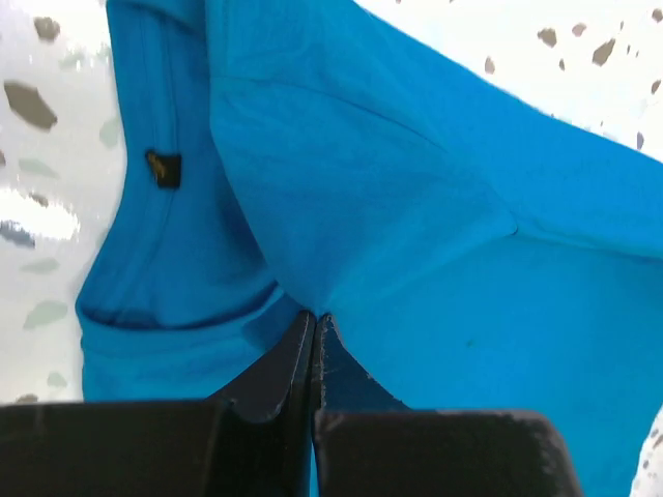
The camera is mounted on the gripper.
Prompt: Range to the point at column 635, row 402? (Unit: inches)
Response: 18.2 in

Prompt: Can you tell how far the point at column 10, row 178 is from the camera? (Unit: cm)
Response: 17.2 cm

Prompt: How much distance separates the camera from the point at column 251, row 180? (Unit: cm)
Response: 20.5 cm

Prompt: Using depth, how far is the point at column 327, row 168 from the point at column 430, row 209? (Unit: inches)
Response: 2.6 in

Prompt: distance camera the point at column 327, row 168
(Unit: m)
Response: 0.217 m

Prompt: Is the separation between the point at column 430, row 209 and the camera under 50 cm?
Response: Yes

